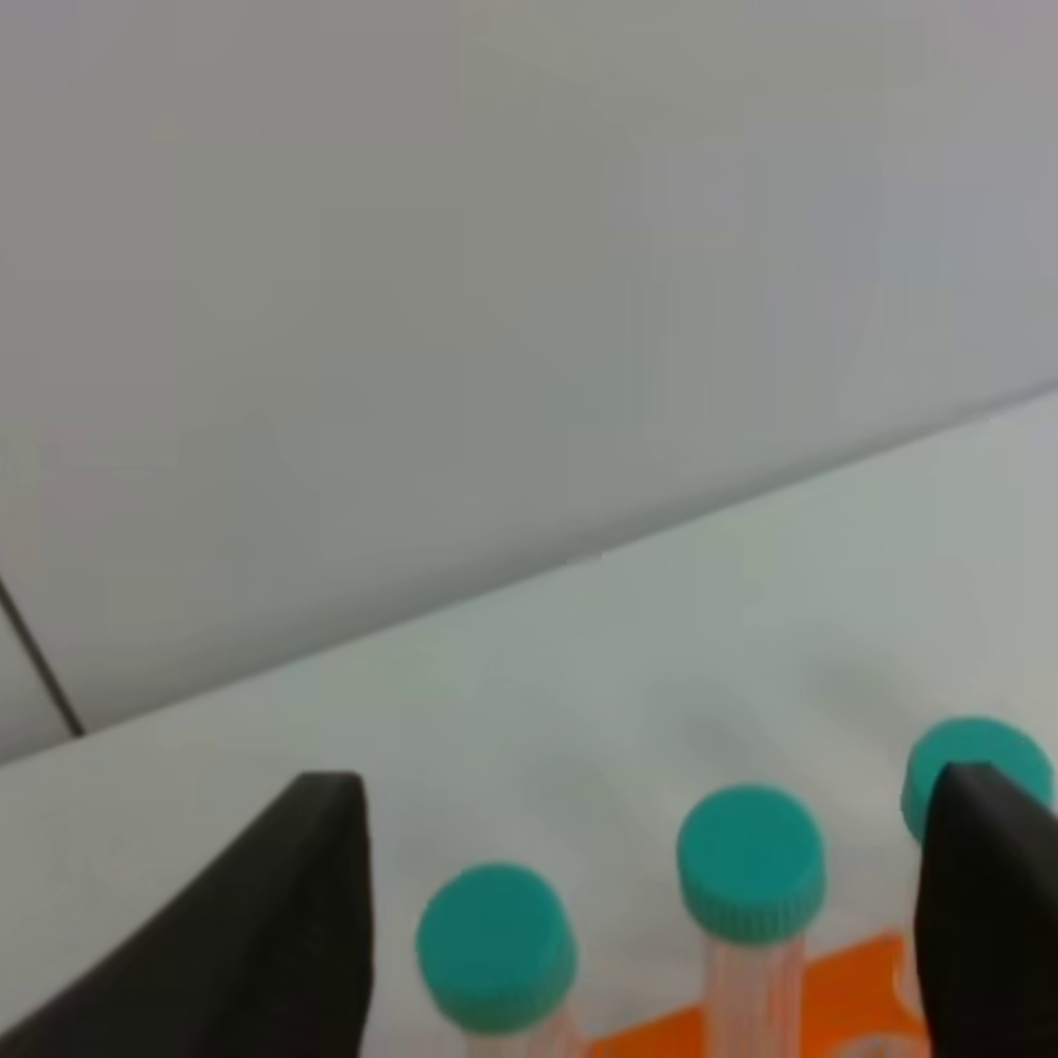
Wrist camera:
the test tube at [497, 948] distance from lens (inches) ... 6.8
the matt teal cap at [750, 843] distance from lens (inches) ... 6.9
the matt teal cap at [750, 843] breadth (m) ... 0.018
